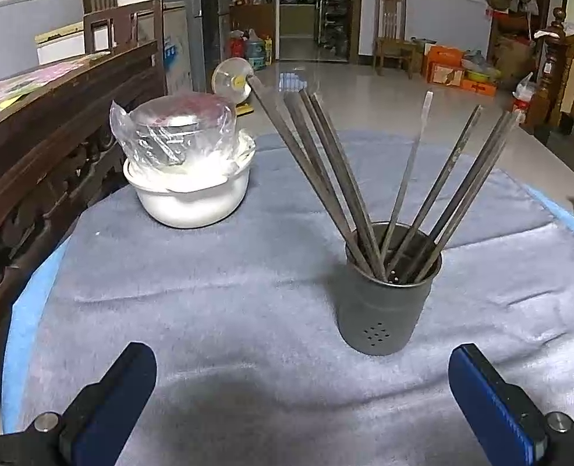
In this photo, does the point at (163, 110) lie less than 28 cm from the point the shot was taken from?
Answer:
No.
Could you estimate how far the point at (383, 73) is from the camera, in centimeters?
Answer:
397.6 cm.
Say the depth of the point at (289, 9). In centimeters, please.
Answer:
429.4 cm.
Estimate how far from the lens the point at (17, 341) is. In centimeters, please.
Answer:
30.5 cm.
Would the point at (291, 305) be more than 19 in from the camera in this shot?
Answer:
No.
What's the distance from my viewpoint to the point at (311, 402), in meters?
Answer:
0.278 m.
